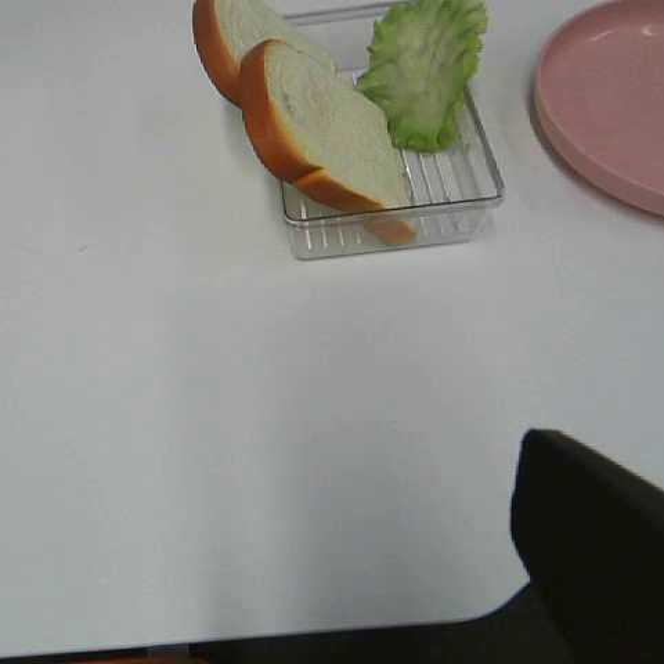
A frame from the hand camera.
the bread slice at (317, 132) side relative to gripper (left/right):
Right.
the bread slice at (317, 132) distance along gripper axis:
0.30 m.
